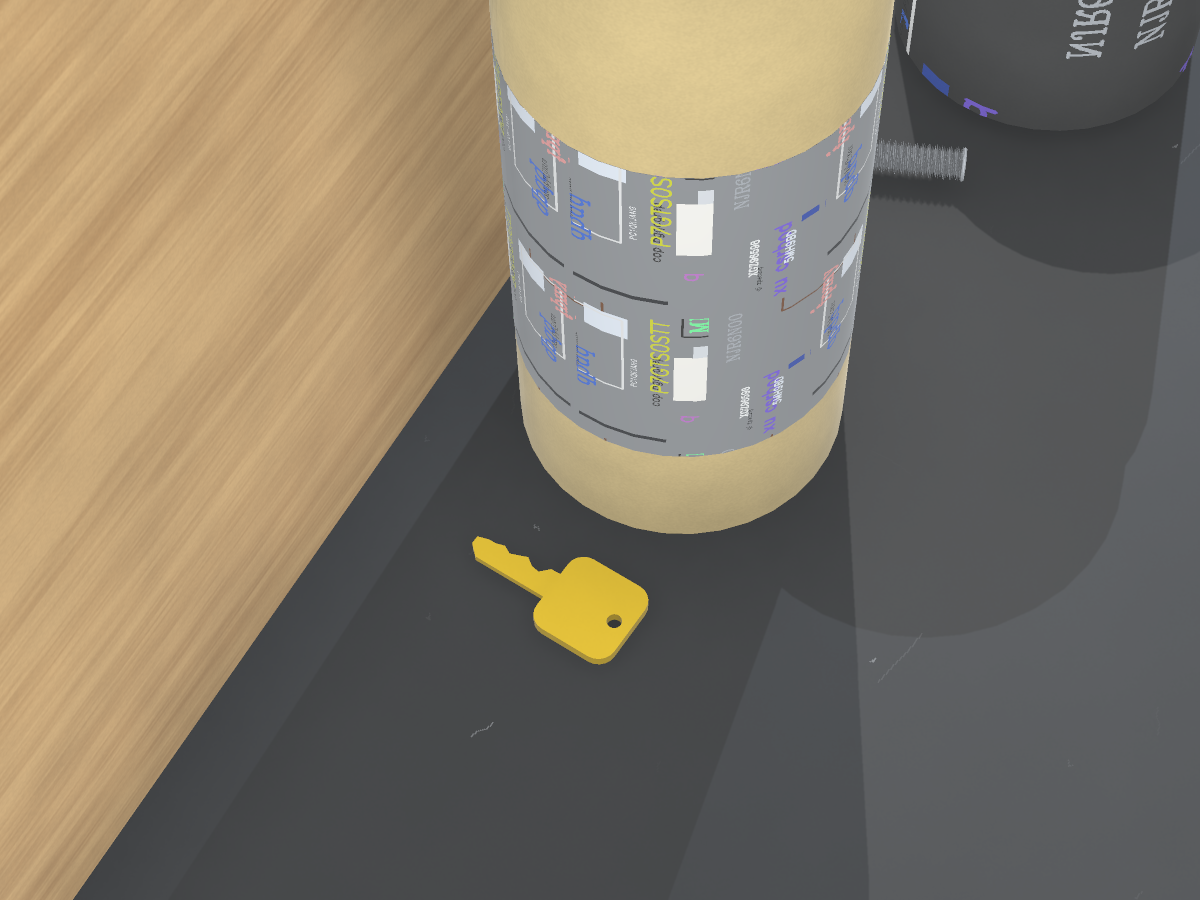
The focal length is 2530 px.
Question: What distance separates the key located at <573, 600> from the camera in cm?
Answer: approx. 65cm

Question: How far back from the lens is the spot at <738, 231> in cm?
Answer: approx. 55cm

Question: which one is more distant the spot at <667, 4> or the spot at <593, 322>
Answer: the spot at <593, 322>

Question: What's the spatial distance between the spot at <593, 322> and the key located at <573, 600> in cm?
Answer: approx. 9cm

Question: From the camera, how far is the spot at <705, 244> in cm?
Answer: approx. 56cm

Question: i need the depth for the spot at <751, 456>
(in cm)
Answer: approx. 64cm

